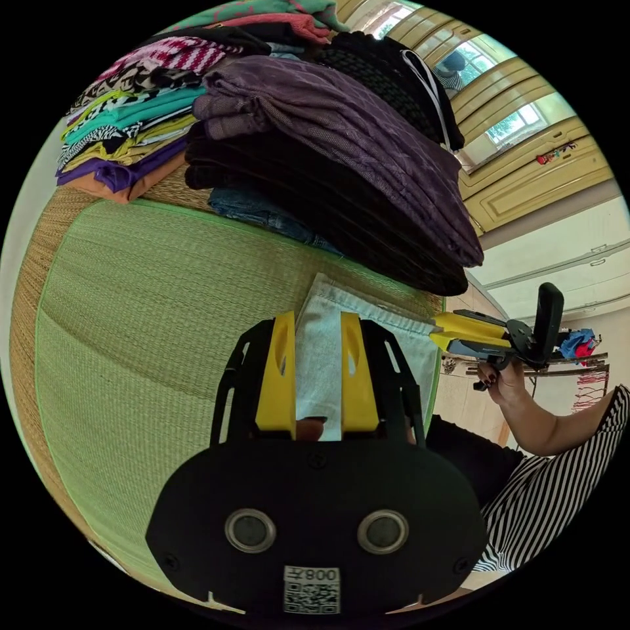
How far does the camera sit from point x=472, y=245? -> 23.9 centimetres
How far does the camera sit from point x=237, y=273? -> 25.0 centimetres
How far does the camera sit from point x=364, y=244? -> 24.2 centimetres
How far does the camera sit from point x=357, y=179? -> 17.4 centimetres
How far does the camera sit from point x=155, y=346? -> 19.9 centimetres
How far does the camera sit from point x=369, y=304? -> 29.2 centimetres
